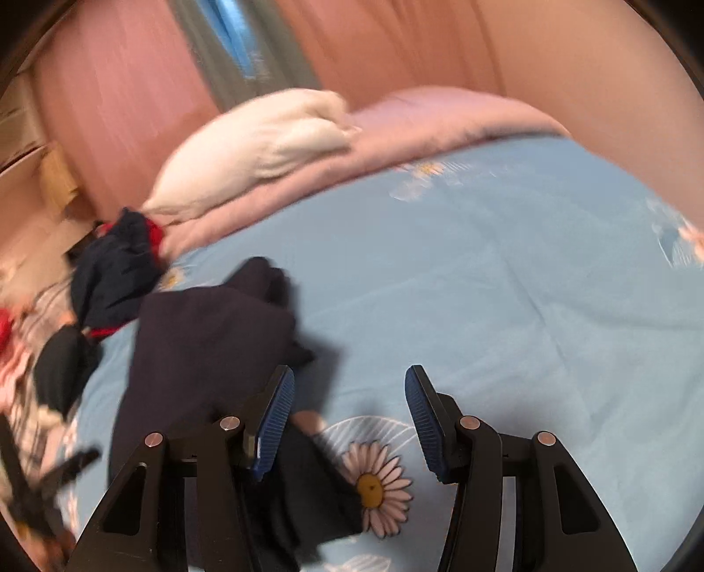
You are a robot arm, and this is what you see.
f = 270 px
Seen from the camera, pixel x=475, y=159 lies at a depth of 40.0 centimetres.
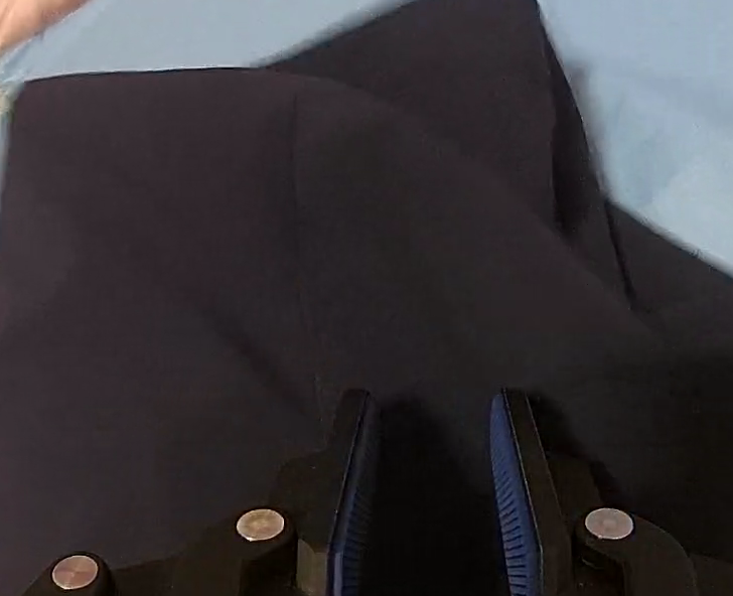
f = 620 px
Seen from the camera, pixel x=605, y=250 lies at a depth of 13.7 centimetres.
